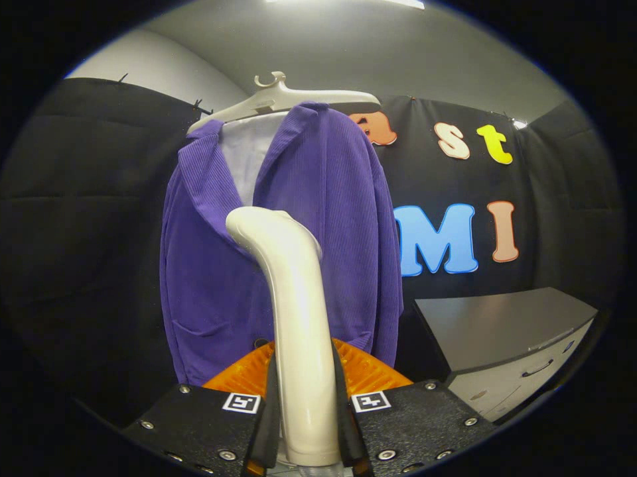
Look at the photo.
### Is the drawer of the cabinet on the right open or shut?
Shut

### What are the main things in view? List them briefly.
Purple jacket, white hanger, pale curved tubular object, gripper, black curtains, colourful letters, cabinet

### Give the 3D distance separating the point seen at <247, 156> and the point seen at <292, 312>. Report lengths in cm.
approximately 28.5 centimeters

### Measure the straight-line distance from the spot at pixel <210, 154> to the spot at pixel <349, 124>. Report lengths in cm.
approximately 21.3 centimeters

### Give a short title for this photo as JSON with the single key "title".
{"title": "Gripper in front of a hanging garment"}

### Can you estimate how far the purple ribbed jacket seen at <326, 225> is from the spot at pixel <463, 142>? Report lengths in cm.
approximately 96.6 centimeters

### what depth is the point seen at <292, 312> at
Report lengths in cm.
approximately 11.1 centimeters

